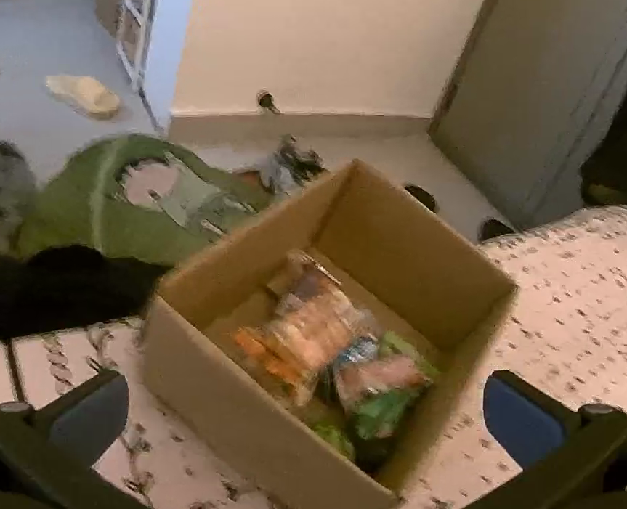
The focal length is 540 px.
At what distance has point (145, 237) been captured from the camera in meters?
1.038

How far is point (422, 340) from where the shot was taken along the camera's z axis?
1.340 ft

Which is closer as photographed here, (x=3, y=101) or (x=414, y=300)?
(x=414, y=300)

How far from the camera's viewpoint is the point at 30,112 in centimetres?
122.6

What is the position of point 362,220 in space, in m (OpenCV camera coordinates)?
(0.036, -0.025, 0.402)

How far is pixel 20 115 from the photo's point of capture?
3.941 ft

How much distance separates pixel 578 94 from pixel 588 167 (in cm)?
58.5

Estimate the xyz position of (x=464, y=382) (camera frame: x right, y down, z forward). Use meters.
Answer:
(0.084, 0.071, 0.288)

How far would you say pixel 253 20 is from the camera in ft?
3.967

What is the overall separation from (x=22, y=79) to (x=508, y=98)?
55.89 inches

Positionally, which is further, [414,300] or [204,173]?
[204,173]

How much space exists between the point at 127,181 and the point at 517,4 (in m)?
1.195

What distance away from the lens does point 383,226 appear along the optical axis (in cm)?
39.5

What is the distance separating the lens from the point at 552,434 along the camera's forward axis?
0.312 ft

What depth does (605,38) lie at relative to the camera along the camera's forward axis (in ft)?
3.885

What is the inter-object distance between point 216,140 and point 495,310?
44.20 inches

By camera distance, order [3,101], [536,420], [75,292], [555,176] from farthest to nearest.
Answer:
1. [555,176]
2. [3,101]
3. [75,292]
4. [536,420]
